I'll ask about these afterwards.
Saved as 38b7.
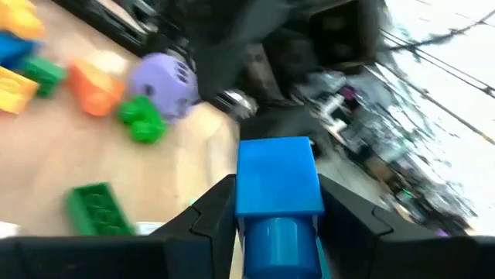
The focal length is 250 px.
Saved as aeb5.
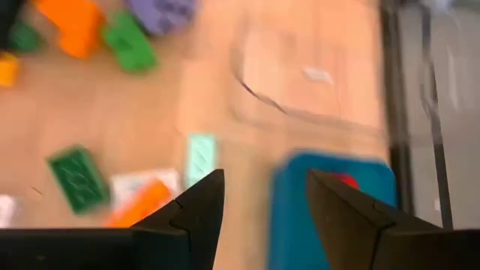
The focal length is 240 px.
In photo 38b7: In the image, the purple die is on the left.
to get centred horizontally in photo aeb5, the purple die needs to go right.
